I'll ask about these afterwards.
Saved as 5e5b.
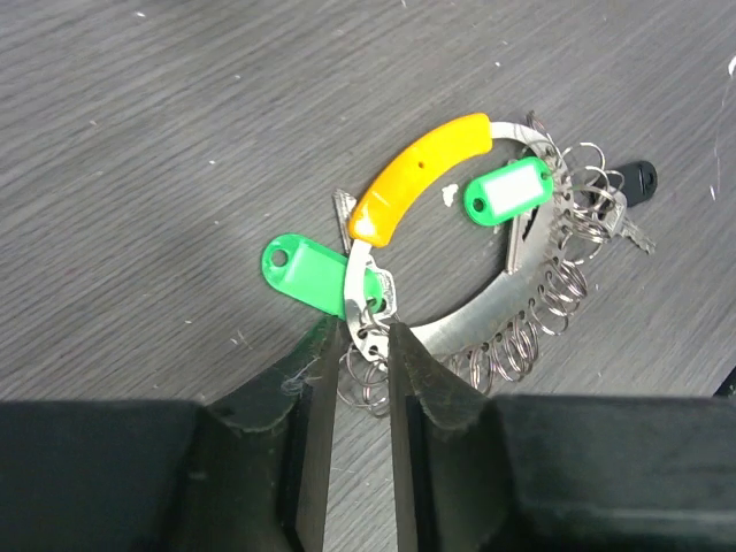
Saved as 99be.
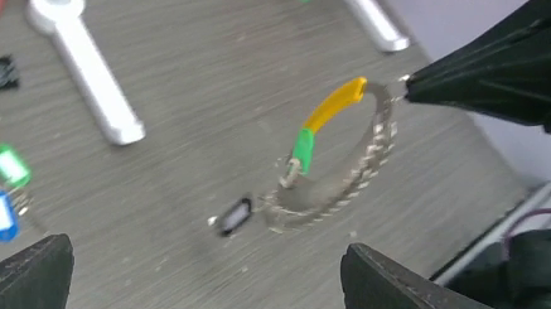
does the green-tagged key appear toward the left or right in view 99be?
left
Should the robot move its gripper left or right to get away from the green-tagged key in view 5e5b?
left
